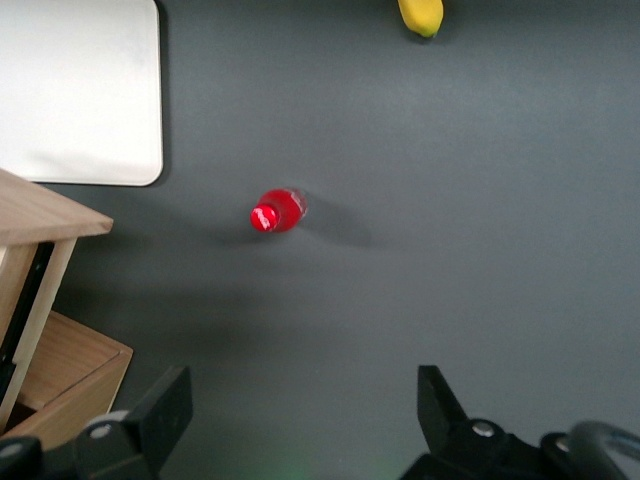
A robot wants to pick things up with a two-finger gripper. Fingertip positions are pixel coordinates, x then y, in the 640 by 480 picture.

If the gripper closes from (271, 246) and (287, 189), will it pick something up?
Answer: Yes

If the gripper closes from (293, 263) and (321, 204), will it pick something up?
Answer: No

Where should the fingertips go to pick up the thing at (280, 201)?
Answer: [[261, 247], [290, 188]]

